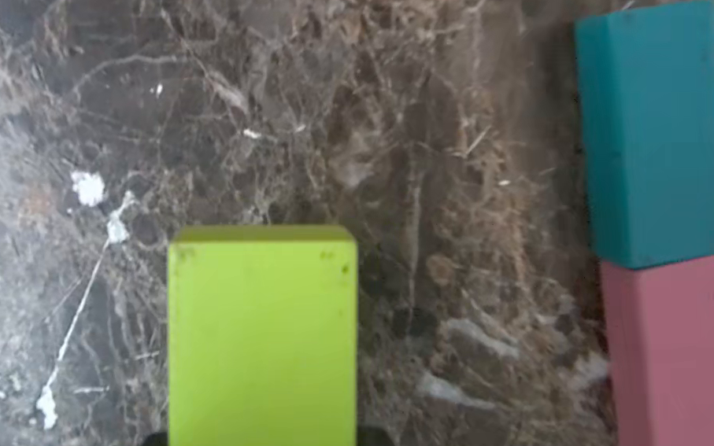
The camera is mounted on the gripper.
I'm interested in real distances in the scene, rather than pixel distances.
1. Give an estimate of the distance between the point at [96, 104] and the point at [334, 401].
9.0 centimeters
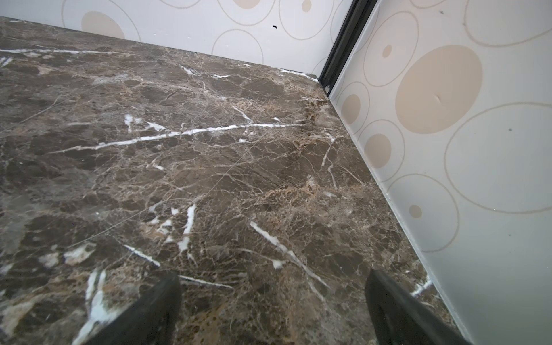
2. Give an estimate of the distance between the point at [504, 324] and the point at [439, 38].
31.9 centimeters
